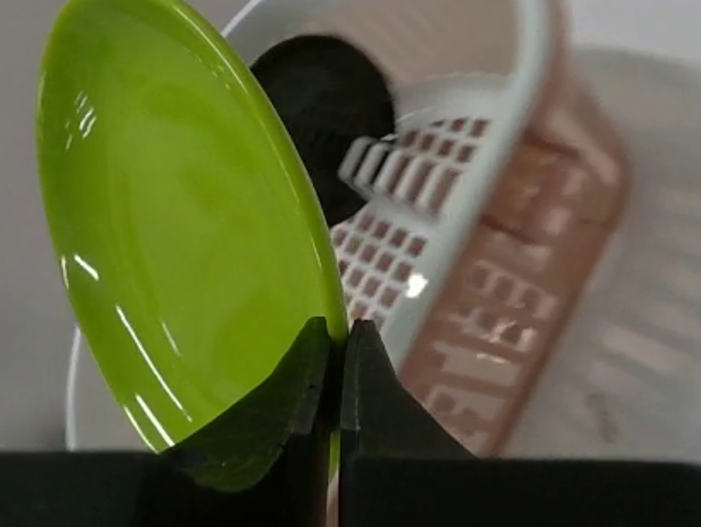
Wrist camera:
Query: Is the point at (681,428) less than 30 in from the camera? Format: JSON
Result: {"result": true}
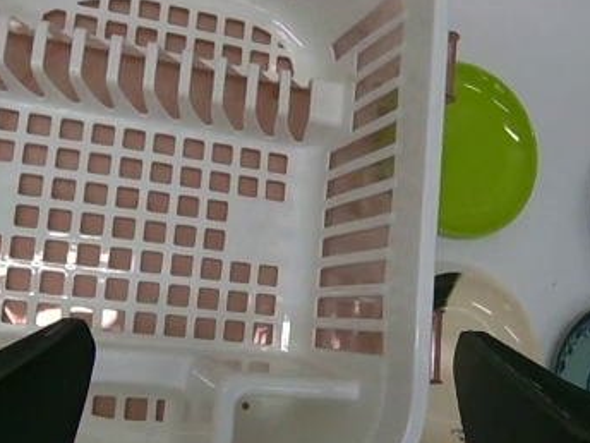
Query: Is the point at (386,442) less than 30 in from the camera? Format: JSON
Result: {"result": true}
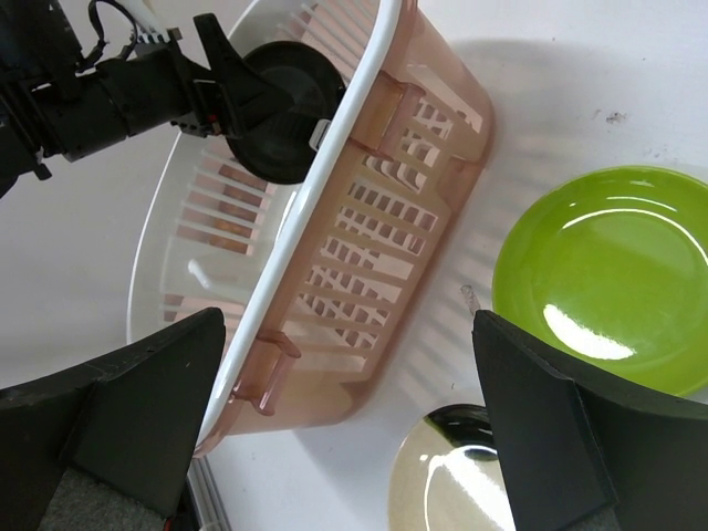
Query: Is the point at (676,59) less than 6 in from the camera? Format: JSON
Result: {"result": false}
